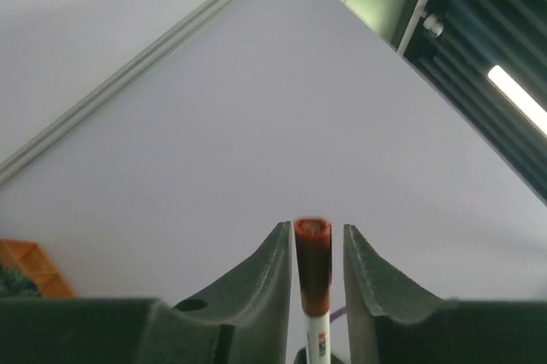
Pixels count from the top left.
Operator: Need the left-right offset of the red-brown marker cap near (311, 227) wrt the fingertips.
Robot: left: 0.2 centimeters
